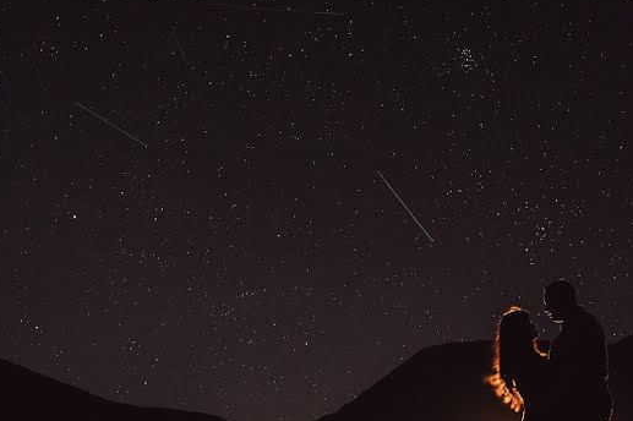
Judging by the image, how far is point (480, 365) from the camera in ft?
225

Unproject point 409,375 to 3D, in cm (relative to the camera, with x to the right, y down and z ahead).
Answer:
(1037, 1835, 7088)

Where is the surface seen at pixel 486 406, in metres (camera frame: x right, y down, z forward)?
(15.53, 17.94, 57.20)

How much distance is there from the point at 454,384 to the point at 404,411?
20.1 ft

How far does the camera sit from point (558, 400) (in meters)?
4.42

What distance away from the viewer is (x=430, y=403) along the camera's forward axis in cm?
6203

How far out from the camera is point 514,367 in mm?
4711

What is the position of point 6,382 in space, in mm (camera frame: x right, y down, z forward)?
(-29701, 16818, 65562)

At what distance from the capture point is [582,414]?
4361 millimetres

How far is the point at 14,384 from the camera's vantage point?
65.6 meters

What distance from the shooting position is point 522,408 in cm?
488

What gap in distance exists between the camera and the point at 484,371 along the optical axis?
6728cm

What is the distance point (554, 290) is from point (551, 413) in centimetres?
89

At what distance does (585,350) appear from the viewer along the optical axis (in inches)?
171
